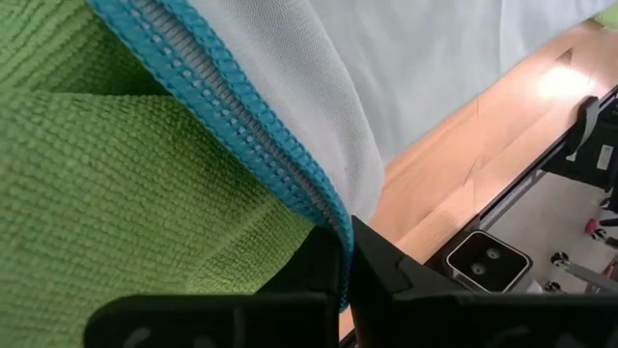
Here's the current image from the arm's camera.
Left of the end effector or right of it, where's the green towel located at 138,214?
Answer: Left
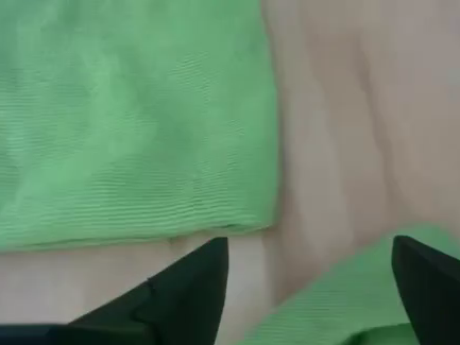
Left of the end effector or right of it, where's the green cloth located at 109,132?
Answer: Left
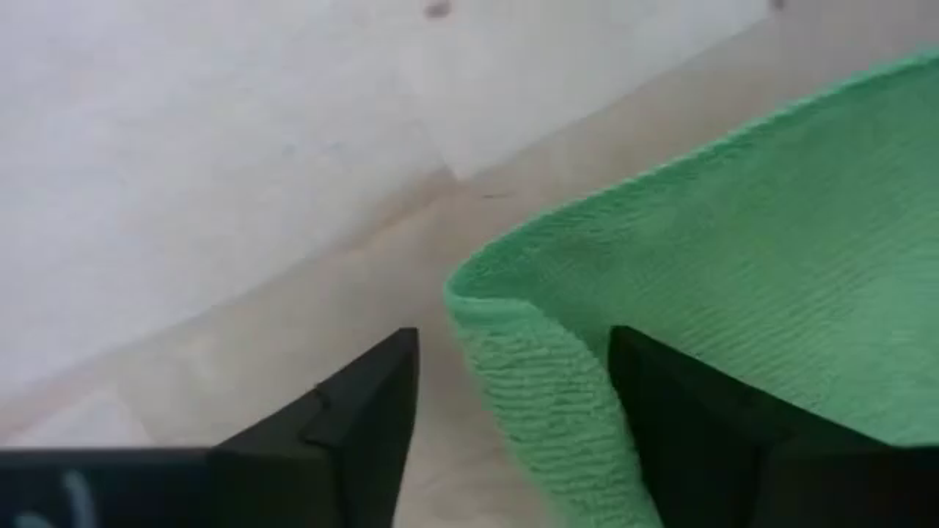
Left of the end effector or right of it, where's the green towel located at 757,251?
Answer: Right
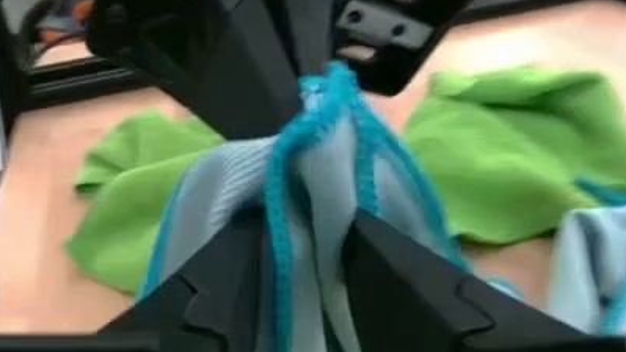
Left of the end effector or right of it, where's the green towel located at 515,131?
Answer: Right
